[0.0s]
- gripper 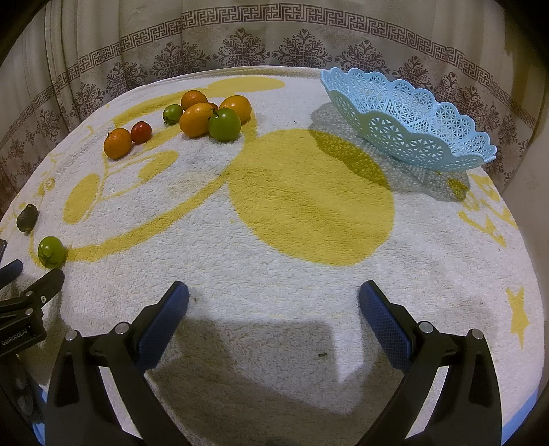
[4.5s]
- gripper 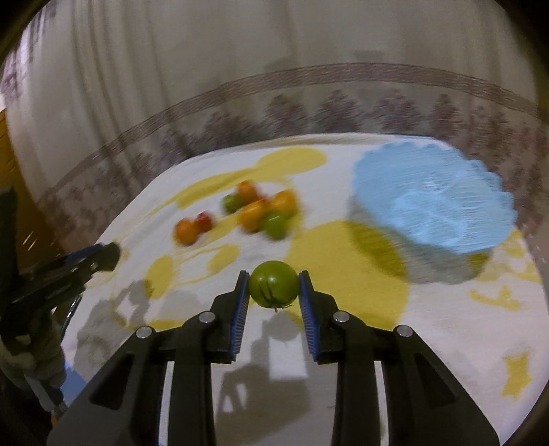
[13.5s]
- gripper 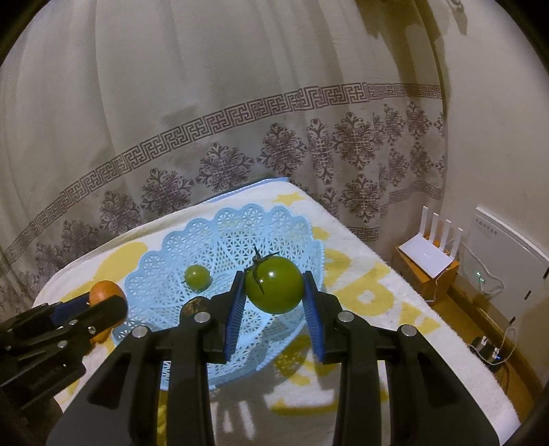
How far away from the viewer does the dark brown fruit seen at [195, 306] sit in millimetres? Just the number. 178
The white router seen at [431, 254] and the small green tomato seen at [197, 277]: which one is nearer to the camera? small green tomato
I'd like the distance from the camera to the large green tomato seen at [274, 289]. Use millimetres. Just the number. 105
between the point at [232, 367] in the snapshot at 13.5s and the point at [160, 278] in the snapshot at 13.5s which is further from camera point at [160, 278] in the snapshot at 13.5s
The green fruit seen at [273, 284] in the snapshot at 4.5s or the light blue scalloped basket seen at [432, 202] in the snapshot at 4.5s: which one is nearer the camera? green fruit
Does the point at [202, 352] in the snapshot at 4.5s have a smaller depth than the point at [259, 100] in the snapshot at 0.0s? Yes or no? Yes.
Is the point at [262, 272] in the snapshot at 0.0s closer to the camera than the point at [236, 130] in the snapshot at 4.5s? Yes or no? Yes.
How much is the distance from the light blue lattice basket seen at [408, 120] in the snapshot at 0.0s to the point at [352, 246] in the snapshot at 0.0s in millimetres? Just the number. 241
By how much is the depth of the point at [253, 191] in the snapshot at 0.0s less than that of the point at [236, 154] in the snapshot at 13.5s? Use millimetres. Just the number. 326
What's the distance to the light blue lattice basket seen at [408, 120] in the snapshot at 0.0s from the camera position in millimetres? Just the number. 227
